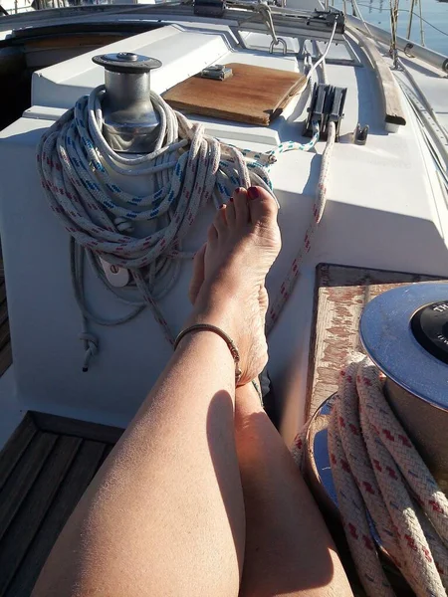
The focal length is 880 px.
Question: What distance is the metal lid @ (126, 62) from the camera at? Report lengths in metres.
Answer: About 1.65m

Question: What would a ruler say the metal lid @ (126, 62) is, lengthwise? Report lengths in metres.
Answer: About 0.13m

